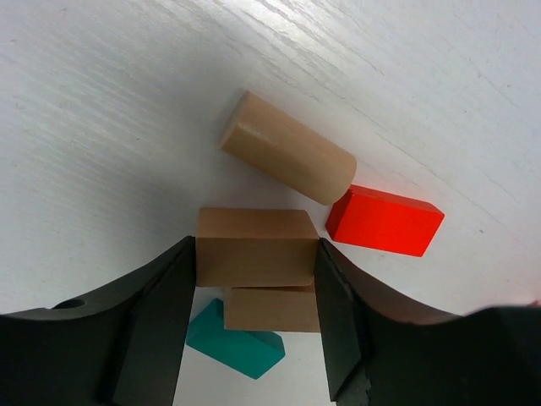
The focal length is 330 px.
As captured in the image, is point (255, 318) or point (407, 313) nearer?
point (407, 313)

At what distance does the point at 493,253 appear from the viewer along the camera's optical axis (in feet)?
0.61

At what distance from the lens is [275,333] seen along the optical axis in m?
0.19

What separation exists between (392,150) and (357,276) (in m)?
0.07

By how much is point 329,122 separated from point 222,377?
0.529ft

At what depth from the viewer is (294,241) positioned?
13.4 centimetres

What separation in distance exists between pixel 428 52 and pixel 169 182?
0.390 feet

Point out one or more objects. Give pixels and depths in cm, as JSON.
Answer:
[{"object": "red block", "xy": [385, 222], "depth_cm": 15.1}, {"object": "tan cylinder", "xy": [287, 148], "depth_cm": 11.8}, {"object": "teal wedge", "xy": [235, 341], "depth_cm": 17.1}]

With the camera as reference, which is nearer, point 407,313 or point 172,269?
point 407,313

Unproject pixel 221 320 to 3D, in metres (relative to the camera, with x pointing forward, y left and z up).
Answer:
(0.165, 0.025, -0.056)

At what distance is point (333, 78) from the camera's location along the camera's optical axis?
0.13 m

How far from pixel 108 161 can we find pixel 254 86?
0.07m

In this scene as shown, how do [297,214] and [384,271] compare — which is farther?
[384,271]

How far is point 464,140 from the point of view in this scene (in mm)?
152

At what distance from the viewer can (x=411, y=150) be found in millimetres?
150

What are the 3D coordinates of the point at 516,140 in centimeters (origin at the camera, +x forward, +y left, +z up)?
(15.6, -11.7, 3.2)

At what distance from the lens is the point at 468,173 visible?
16.1 centimetres

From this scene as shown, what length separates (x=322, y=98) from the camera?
13.4cm
